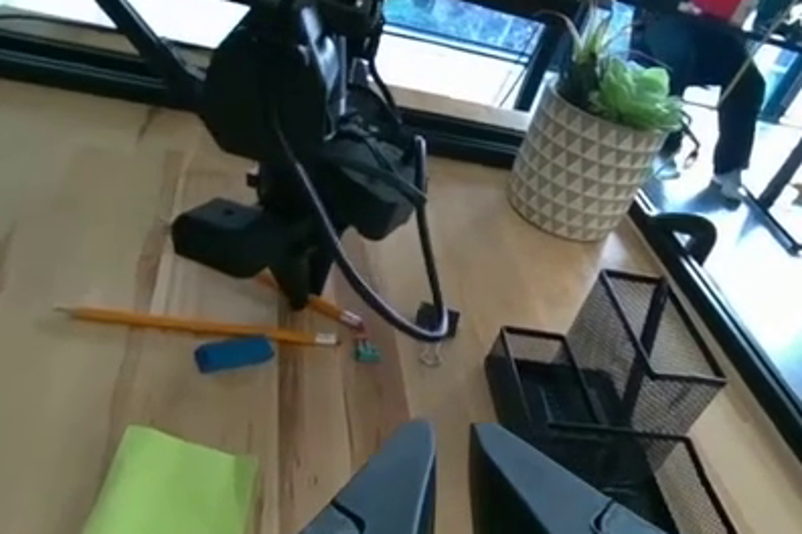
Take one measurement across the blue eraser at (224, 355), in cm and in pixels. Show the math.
Actual span ≈ 4.8 cm
Opposite edges: (197, 360), (271, 347)
Apparent span = √((271 − 197)² + (360 − 347)²) = 75 px
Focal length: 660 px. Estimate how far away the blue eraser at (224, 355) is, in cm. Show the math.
Depth = focal length × actual span ÷ apparent span = 660 × 4.8 ÷ 75 = 42.2 cm
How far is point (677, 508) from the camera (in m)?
0.439
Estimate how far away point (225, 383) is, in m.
0.416
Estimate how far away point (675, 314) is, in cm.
43.9
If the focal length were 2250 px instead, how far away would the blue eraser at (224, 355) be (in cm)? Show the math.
Depth = focal length × actual span ÷ apparent span = 2250 × 4.8 ÷ 75 = 144.0 cm
